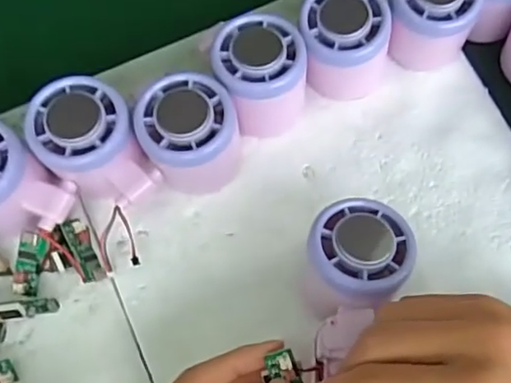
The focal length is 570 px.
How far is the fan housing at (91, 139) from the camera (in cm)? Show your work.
Endpoints: (63, 78), (125, 203)
Physical span ≈ 8.3 cm
Span in the image = √((125 − 63)² + (203 − 78)²) = 140 px
Depth = focal length × physical span / span in the image = 570 × 8.3 / 140 = 33.8 cm
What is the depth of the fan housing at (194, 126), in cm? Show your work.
Endpoints: (187, 72), (188, 194)
Physical span ≈ 7.3 cm
Span in the image = √((188 − 187)² + (194 − 72)²) = 122 px
Depth = focal length × physical span / span in the image = 570 × 7.3 / 122 = 34.1 cm
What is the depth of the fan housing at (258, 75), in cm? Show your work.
Endpoints: (258, 13), (258, 137)
Physical span ≈ 7.8 cm
Span in the image = 137 − 13 = 124 px
Depth = focal length × physical span / span in the image = 570 × 7.8 / 124 = 35.9 cm
